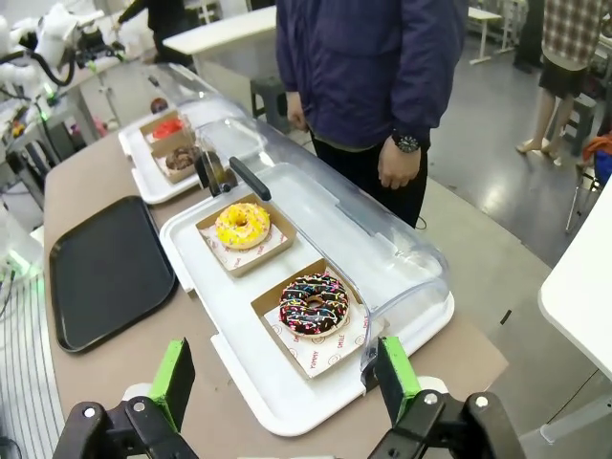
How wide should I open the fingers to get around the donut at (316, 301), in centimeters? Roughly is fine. 9 centimeters
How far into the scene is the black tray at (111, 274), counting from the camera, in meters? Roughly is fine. 0.58 meters
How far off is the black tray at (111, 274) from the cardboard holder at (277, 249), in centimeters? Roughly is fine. 33 centimeters
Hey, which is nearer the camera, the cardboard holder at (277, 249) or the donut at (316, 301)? the donut
